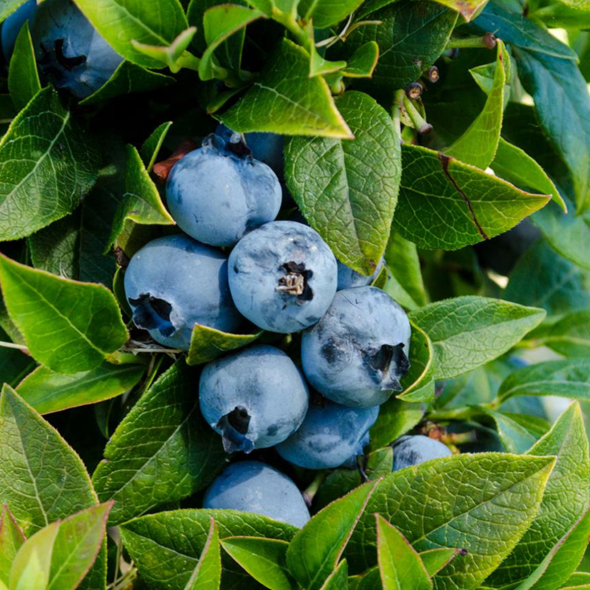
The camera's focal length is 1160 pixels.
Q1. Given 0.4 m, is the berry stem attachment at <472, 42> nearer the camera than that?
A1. yes

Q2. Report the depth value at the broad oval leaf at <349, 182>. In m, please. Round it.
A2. Close to 0.16 m.

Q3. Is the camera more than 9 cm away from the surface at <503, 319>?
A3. yes

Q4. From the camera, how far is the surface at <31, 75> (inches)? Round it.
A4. Roughly 6 in from the viewpoint.

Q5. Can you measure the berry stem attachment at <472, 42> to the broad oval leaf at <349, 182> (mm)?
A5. They're about 37 mm apart.

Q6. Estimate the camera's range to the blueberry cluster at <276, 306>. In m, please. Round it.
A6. 0.15 m, roughly.

